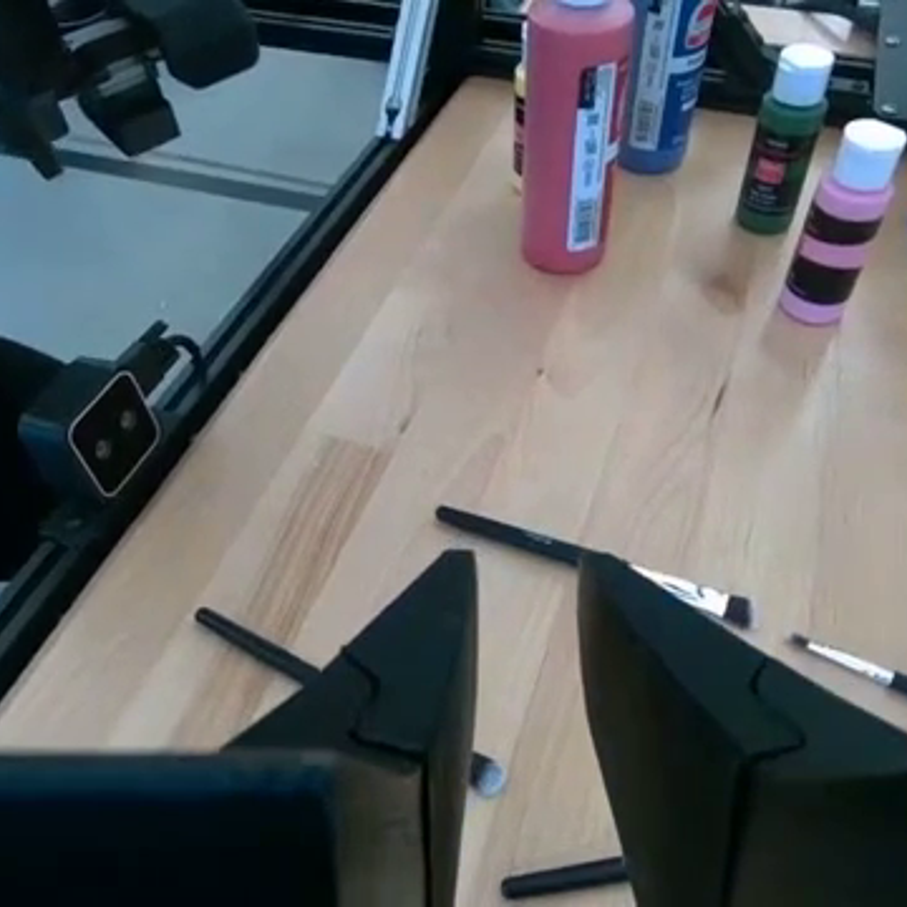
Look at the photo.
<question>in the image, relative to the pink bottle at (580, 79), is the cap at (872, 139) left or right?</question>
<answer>Right</answer>
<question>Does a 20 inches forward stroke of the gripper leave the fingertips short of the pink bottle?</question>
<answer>No</answer>
